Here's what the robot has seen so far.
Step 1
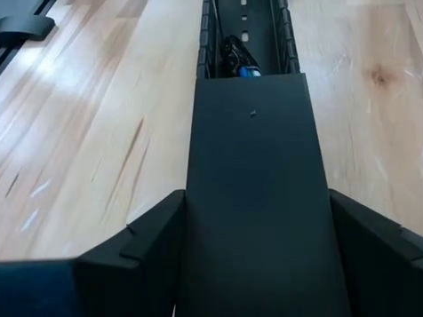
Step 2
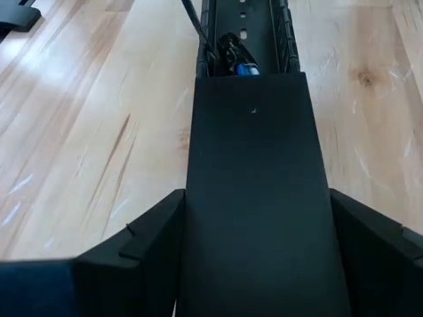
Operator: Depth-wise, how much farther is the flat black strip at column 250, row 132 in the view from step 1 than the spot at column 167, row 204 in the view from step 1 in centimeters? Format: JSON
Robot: {"estimate_cm": 2.2}
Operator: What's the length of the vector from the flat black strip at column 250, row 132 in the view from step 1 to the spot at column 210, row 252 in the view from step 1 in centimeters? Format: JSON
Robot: {"estimate_cm": 5.0}
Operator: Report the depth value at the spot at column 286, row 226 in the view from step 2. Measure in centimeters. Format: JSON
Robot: {"estimate_cm": 8.8}
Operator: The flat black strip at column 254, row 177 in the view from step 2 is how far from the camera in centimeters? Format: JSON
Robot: {"estimate_cm": 10.2}
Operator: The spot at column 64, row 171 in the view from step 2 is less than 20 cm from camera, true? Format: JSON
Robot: {"estimate": true}
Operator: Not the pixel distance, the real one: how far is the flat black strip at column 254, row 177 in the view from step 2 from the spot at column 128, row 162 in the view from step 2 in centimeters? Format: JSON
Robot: {"estimate_cm": 9.4}
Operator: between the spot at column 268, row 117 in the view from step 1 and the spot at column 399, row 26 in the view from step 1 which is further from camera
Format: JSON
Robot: {"estimate": "spot at column 399, row 26 in the view from step 1"}
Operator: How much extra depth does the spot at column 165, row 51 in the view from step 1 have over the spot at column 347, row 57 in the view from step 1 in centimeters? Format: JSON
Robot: {"estimate_cm": 3.1}
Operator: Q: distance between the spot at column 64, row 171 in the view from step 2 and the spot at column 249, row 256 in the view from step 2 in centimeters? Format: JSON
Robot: {"estimate_cm": 13.1}
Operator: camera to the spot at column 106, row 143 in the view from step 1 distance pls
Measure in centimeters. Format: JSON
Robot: {"estimate_cm": 18.5}
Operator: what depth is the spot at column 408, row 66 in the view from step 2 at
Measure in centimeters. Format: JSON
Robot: {"estimate_cm": 18.6}
